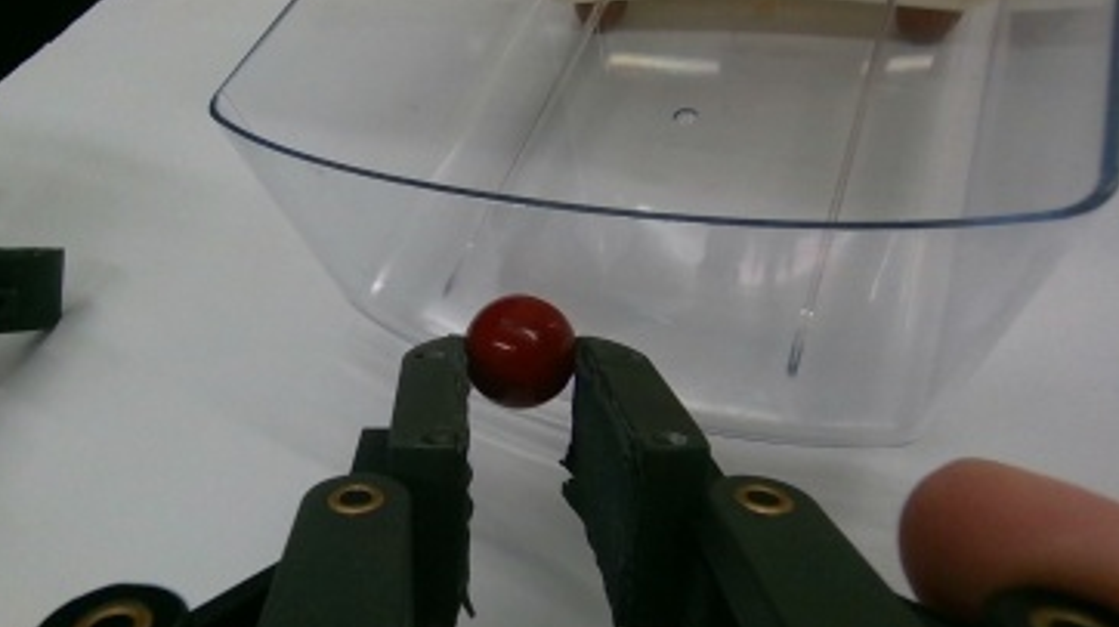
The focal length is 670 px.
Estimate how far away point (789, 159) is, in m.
0.173
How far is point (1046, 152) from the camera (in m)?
0.155
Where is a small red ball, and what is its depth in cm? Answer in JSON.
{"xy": [520, 350], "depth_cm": 9.3}
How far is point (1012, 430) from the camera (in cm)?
12.3
